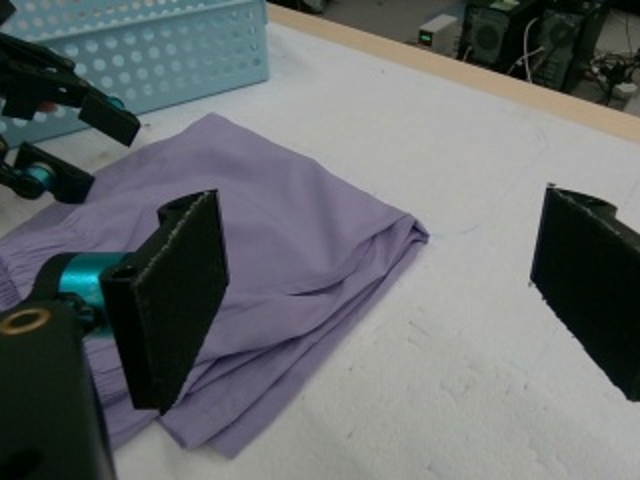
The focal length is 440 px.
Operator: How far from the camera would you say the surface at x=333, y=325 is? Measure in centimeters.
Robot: approximately 23.9 cm
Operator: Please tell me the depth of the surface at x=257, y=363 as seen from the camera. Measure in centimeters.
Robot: approximately 22.4 cm
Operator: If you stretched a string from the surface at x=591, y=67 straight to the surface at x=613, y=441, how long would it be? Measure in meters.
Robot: approximately 1.961 m
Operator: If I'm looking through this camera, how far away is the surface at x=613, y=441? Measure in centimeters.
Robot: approximately 19.1 cm
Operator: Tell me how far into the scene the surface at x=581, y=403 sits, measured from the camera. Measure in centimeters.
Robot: approximately 20.4 cm
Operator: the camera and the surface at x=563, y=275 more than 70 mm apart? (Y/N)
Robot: Y
